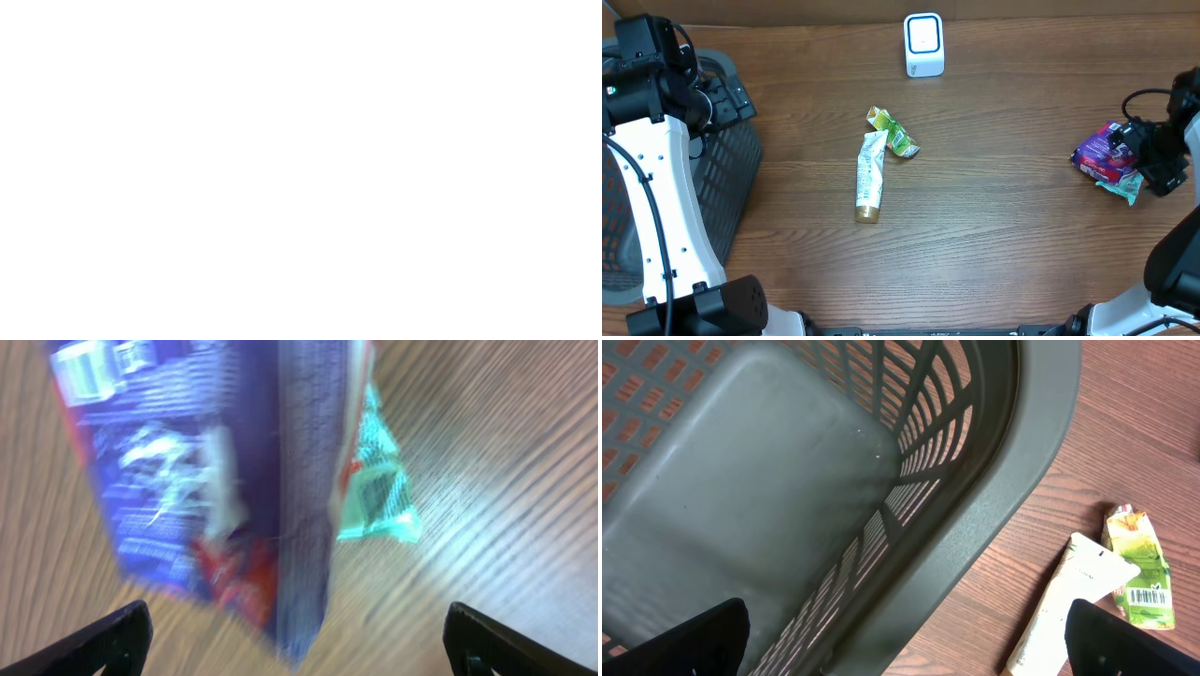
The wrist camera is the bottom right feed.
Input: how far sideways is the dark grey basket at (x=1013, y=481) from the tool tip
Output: Just about 3.4 cm to the right.
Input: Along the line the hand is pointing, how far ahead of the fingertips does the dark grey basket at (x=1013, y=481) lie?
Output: The dark grey basket at (x=1013, y=481) is 1.3 cm ahead.
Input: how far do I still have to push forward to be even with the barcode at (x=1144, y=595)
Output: That'd be 19.6 cm.
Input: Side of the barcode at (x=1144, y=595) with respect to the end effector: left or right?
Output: Looks like right.
